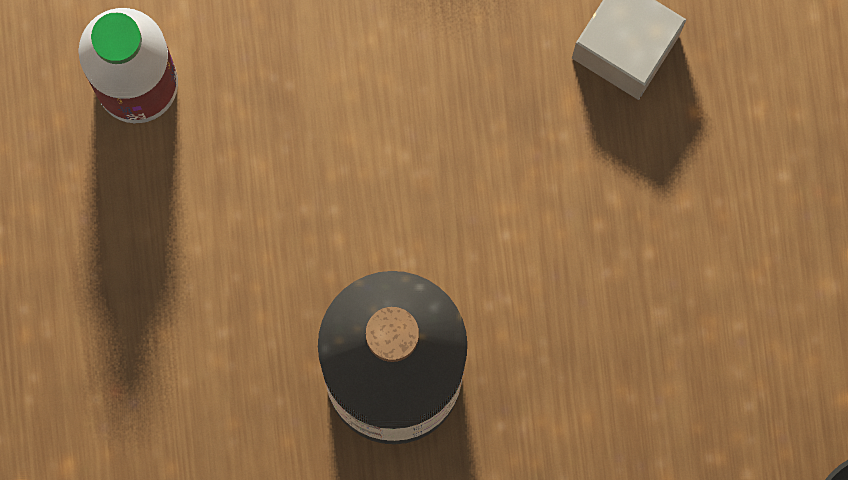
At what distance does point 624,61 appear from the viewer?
233.1 cm

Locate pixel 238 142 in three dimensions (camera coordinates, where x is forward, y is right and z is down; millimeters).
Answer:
(2386, -122, -64)

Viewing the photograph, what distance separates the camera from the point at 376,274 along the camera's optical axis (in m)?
2.140

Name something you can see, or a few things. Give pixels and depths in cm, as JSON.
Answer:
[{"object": "bottle", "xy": [392, 356], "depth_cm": 205.8}]

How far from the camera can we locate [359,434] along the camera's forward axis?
92.79 inches

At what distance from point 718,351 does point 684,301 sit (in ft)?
0.129

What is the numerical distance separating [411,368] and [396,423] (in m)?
0.080

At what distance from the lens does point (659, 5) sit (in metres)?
2.335

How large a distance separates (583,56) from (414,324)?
0.361 m

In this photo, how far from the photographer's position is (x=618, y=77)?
235.7cm

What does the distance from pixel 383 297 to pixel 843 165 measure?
16.46 inches

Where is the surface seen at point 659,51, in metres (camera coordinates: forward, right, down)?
(2.332, 0.151, -0.121)

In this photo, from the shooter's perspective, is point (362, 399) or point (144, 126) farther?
point (144, 126)

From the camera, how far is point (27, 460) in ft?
7.746

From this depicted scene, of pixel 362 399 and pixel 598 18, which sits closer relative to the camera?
pixel 362 399

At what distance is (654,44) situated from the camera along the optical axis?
2.332 metres

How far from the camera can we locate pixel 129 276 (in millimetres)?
2375

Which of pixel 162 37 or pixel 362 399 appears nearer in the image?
pixel 362 399
